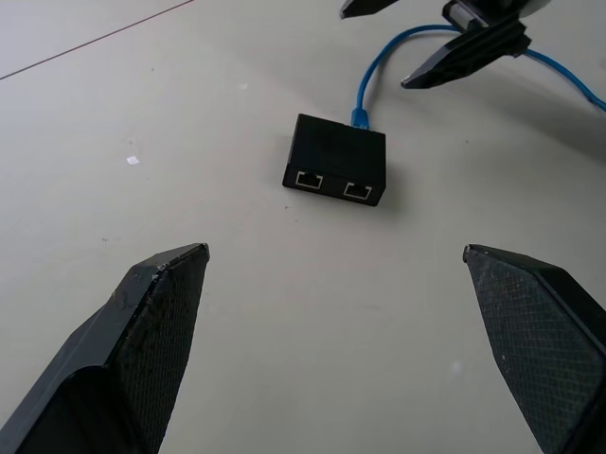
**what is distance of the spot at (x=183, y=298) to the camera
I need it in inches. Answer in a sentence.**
The distance between the lens and the spot at (x=183, y=298) is 3.3 inches.

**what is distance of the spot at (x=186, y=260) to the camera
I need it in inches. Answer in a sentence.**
The distance between the lens and the spot at (x=186, y=260) is 3.4 inches.

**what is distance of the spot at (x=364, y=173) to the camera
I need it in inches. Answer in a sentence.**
The distance between the lens and the spot at (x=364, y=173) is 8.2 inches.

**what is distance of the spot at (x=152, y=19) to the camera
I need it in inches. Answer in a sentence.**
The distance between the lens and the spot at (x=152, y=19) is 11.1 inches.

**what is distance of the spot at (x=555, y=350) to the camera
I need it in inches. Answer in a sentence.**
The distance between the lens and the spot at (x=555, y=350) is 2.6 inches.

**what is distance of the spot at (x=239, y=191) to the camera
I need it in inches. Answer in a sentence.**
The distance between the lens and the spot at (x=239, y=191) is 8.2 inches.

